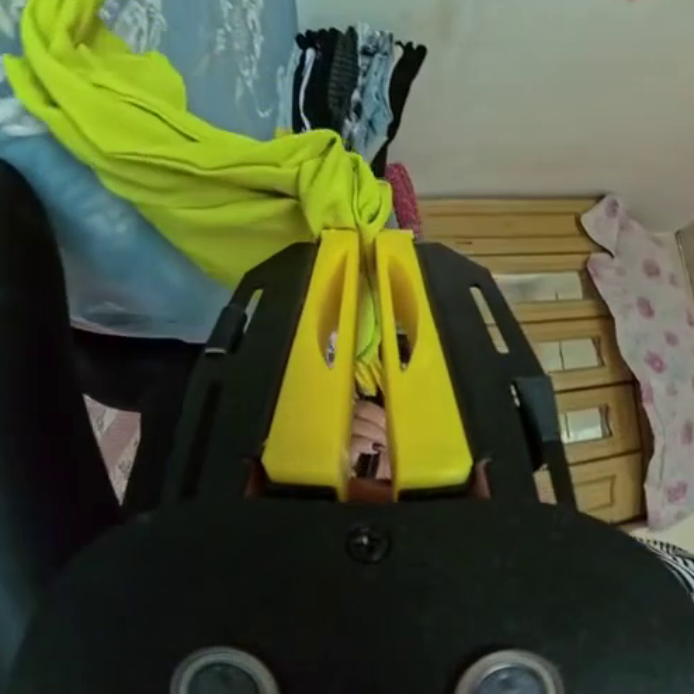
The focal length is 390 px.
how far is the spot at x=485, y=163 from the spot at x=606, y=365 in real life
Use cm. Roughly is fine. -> My estimate is 145 cm.
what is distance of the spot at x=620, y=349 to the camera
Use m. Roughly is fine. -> That's 2.04 m.
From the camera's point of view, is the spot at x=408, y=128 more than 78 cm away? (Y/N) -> Y
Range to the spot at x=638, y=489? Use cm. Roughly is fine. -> The camera is 199 cm from the spot at x=638, y=489.
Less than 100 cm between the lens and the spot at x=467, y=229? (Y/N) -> N
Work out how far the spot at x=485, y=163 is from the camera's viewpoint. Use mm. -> Approximately 2006 mm.
